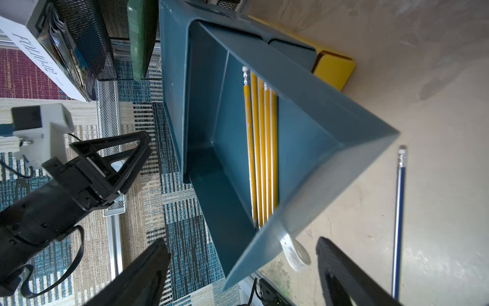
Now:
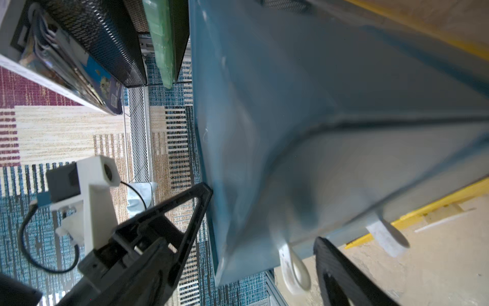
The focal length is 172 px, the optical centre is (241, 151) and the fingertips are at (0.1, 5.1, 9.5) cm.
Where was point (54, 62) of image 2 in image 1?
[60, 42]
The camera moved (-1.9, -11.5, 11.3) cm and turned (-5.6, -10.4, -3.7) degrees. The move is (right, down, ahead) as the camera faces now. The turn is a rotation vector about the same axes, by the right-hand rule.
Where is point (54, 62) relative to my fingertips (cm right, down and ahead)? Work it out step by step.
Same point in image 1: (60, 42)
Lens distortion: small
With the camera's turn undone = (60, 42) rotated by (5.6, 10.4, 3.7) degrees = (114, 26)
Parallax in x = 114 - 54 = 60 px
Pixels from centre = 114 - 241 = -127 px
Depth = (focal length * move right - pixels from centre * move ahead) / parallax = (172 * (-1.9) - (-127) * 11.3) / 60 = (-326.8 - (-1435.1)) / 60 = 1108.3 / 60 = 18.5 cm
Right of the camera ≈ -20.2 cm
Down from the camera ≈ -8.9 cm
Offset = (right, down, depth) - fingertips = (-20.2, -8.9, 18.5) - (0.1, 5.1, 9.5) = (-20.3, -14.0, 9.0) cm
Between the fingers? no
